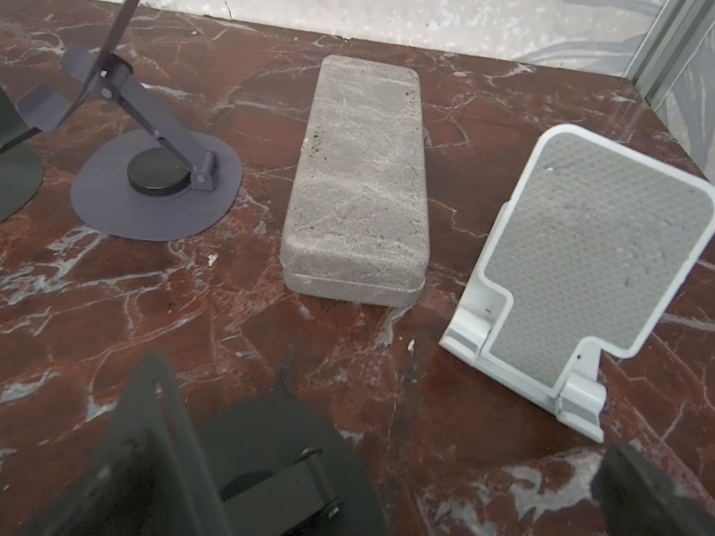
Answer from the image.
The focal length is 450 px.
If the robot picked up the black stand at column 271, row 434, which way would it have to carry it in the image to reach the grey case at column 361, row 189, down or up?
up
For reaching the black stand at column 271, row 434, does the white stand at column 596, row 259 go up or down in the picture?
down
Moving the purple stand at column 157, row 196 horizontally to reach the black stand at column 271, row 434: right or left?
right
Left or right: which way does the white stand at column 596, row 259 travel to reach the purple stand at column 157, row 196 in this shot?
left
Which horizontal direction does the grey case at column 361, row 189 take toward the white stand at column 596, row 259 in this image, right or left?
right
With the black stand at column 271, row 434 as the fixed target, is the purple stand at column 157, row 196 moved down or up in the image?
down
